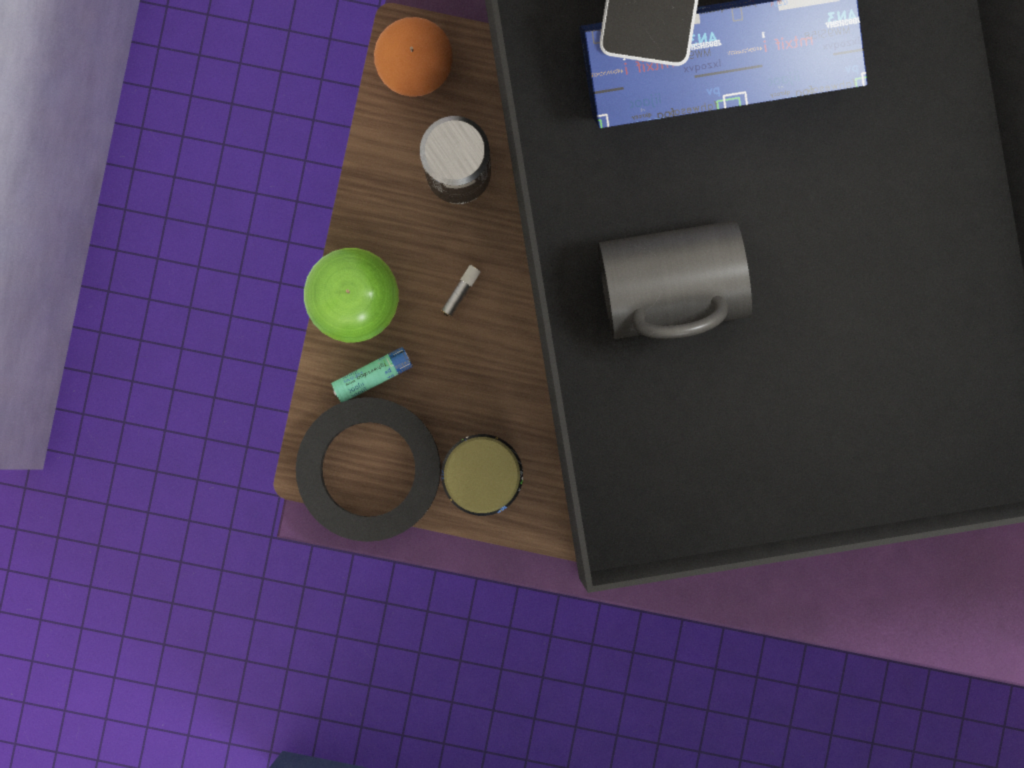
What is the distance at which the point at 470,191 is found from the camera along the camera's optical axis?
6.064ft

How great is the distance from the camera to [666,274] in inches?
72.37

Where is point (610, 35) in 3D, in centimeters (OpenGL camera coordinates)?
(7.6, 27.0, -183.2)

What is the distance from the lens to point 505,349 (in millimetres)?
1916

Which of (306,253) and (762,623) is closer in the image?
(762,623)

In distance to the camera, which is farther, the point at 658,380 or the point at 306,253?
the point at 306,253

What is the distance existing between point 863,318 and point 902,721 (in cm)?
81.2

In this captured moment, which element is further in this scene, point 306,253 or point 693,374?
point 306,253

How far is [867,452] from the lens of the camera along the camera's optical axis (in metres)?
1.911

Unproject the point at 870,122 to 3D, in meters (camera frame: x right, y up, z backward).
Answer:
(0.292, 0.213, -1.921)

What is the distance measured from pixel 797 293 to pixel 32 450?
3.192 ft

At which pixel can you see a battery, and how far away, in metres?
[460, 291], 1.907 metres

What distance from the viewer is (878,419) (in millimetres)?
1912

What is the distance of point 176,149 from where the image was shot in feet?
8.580

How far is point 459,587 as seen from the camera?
2598 millimetres

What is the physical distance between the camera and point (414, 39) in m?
1.868

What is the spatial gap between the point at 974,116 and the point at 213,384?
100.7cm

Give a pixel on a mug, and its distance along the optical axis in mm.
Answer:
(675, 281), 1838 mm

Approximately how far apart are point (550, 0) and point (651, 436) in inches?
14.35
